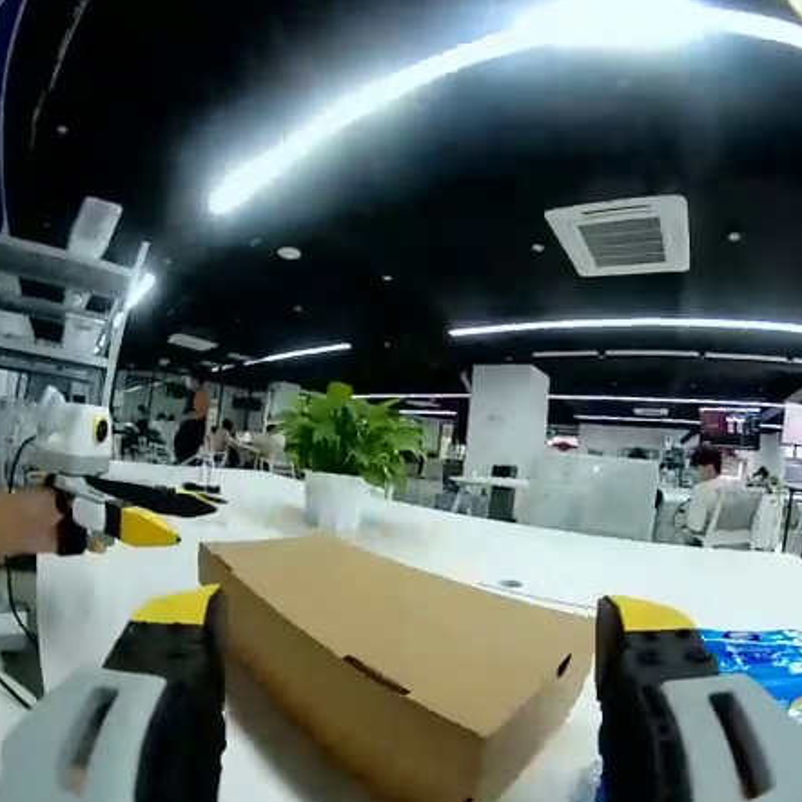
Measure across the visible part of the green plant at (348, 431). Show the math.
Physical span ~ 34.7 cm
Endpoints: (280, 417), (420, 447)
Span in the image = sqrt((420 - 280)**2 + (447 - 417)**2) = 143 px
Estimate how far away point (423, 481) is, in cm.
577.2
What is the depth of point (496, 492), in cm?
416.6
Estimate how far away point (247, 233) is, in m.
2.790
